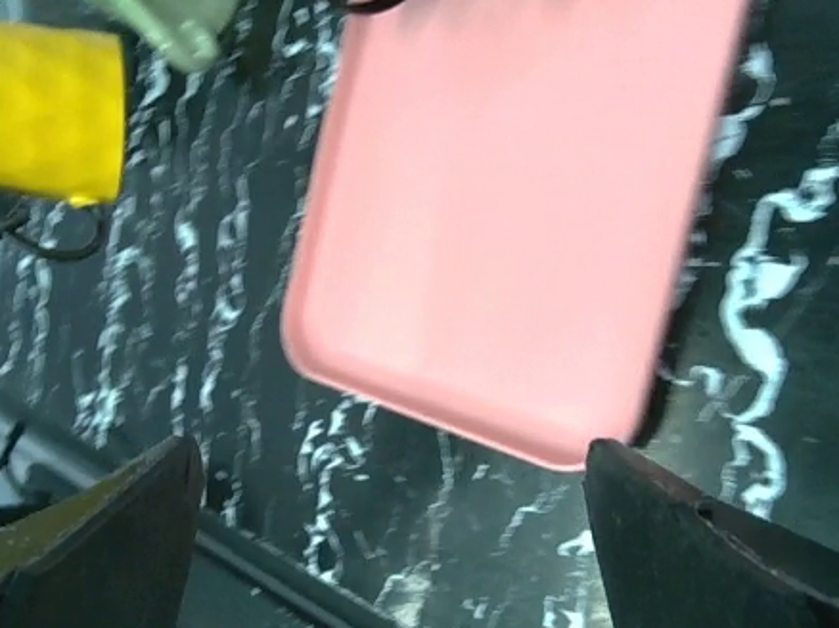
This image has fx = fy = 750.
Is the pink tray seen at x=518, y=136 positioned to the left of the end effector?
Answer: No
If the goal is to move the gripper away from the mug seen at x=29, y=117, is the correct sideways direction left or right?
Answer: Right
